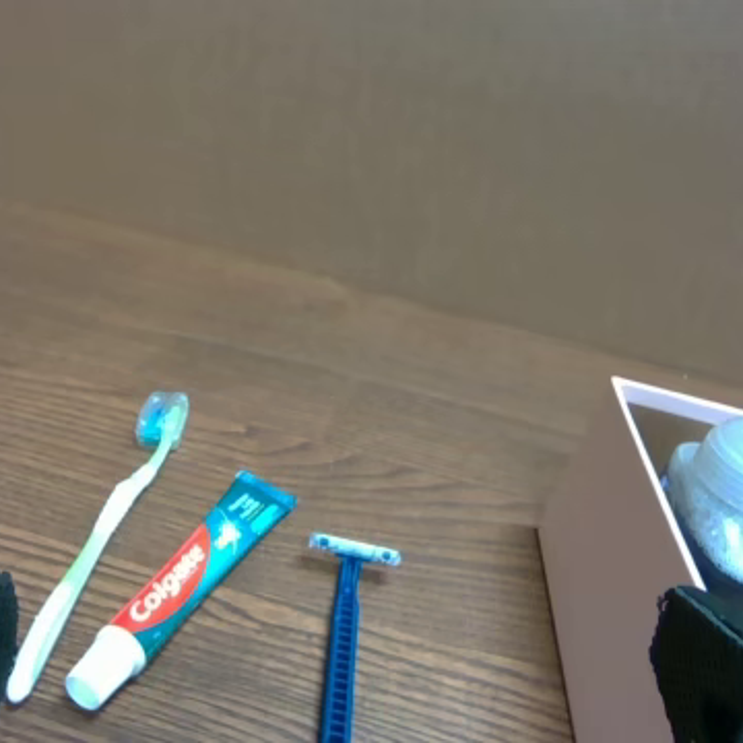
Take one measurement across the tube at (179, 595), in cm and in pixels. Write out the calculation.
True size ≈ 2.1 cm
Endpoints: (158, 575), (195, 610)
Size in pixels = √((195 - 158)² + (610 - 575)²) = 51 px
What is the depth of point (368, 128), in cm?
55.0
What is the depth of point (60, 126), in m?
0.592
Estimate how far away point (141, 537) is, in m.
0.316
